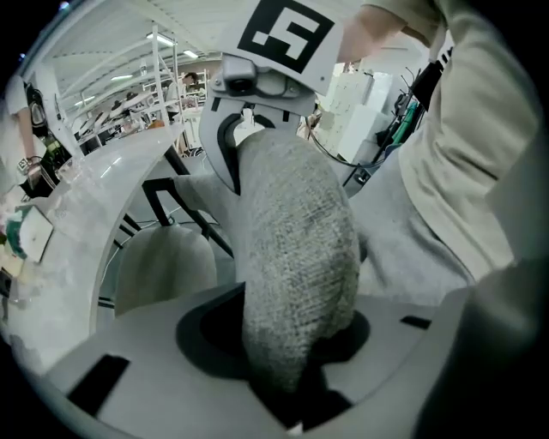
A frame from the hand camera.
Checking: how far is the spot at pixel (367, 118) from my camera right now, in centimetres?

143.5 cm

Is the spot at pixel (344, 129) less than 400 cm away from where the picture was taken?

yep

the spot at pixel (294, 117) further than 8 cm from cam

yep

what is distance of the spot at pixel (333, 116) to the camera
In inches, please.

82.7 in

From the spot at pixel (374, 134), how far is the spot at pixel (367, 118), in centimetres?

26.6 cm

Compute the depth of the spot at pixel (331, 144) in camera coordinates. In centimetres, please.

236.7 cm

